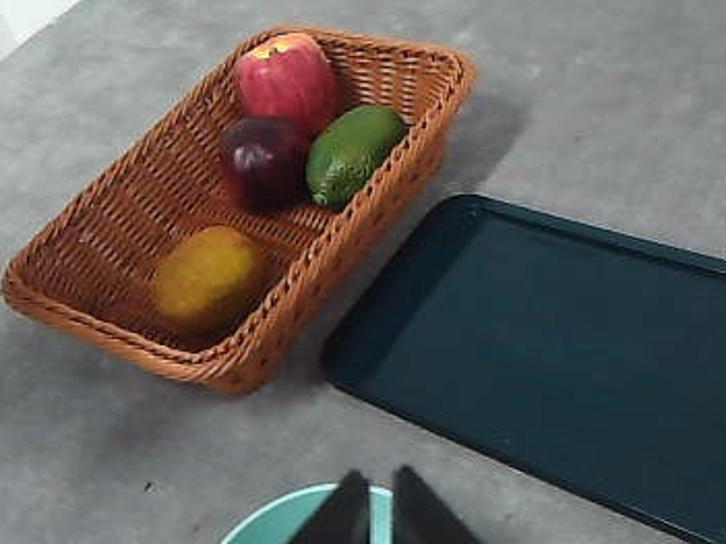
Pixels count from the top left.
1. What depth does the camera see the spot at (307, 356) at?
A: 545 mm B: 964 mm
A
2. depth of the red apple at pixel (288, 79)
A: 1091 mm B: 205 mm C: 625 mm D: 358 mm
C
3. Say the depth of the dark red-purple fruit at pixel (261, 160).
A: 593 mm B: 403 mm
A
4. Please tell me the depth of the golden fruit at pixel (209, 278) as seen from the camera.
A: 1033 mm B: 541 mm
B
